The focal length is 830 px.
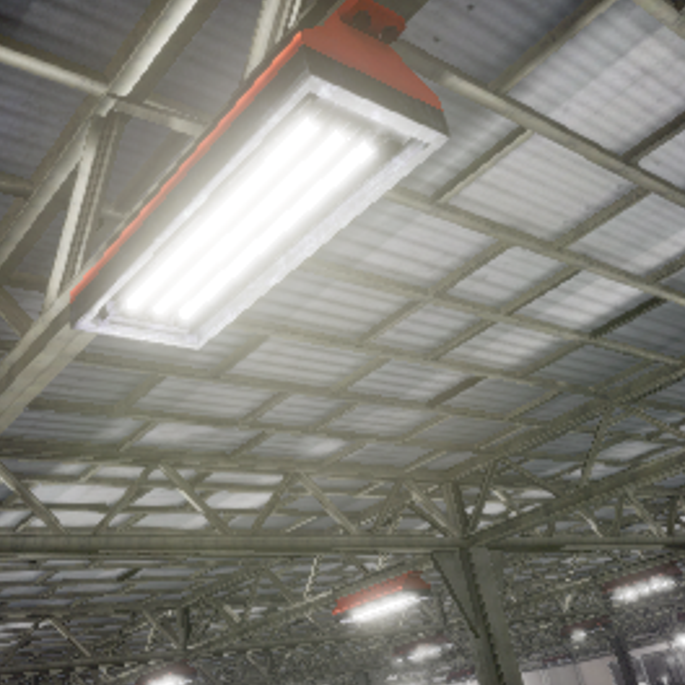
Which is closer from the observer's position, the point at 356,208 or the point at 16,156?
the point at 356,208

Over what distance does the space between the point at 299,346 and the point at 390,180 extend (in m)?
4.67

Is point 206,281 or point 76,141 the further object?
point 76,141

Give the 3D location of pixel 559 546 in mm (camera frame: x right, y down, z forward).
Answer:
(3375, 3170, 13058)

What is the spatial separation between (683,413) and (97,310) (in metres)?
10.1

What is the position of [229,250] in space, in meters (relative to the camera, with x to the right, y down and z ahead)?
(-0.43, -0.35, 3.12)

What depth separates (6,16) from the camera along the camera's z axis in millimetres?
3775

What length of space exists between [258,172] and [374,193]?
16.9 inches

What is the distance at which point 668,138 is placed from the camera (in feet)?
18.2

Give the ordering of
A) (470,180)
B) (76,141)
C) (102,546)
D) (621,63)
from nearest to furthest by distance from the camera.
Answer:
(76,141), (621,63), (470,180), (102,546)

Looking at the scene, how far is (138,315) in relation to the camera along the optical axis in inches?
136

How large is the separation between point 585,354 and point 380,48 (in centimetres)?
688

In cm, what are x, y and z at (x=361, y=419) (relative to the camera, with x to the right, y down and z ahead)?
(22, 86, 948)

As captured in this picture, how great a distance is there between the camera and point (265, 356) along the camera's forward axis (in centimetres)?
753

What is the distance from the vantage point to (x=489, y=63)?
4.68 m

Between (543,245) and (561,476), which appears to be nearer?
(543,245)

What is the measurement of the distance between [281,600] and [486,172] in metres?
14.8

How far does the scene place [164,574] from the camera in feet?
48.2

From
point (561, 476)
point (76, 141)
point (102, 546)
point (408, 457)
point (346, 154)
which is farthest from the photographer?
point (561, 476)

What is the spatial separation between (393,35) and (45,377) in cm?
281

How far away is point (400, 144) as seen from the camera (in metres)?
2.85

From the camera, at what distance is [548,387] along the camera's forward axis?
31.3 ft

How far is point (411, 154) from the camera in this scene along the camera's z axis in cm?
280
